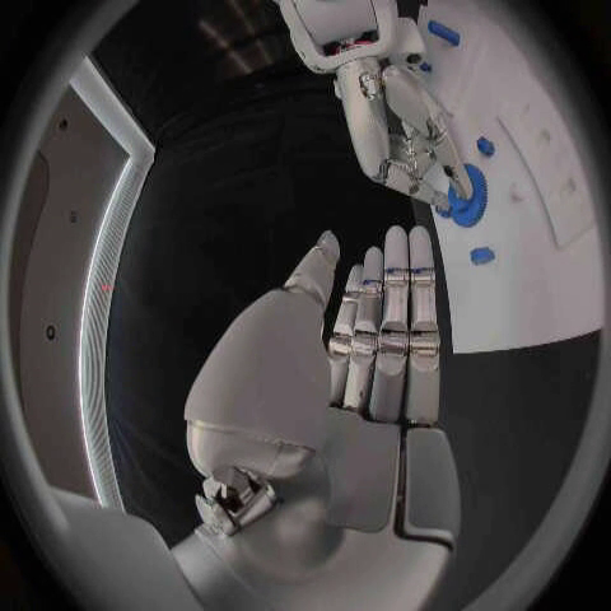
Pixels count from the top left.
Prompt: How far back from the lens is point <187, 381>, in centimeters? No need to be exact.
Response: 56 centimeters.

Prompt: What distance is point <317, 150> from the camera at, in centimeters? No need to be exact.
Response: 76 centimeters.

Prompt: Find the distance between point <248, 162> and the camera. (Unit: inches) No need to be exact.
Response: 31 inches.

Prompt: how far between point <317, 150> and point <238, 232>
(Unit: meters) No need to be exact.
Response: 0.53 meters.

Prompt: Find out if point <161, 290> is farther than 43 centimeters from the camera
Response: Yes.

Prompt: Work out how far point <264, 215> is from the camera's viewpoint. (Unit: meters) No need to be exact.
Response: 0.70 meters.

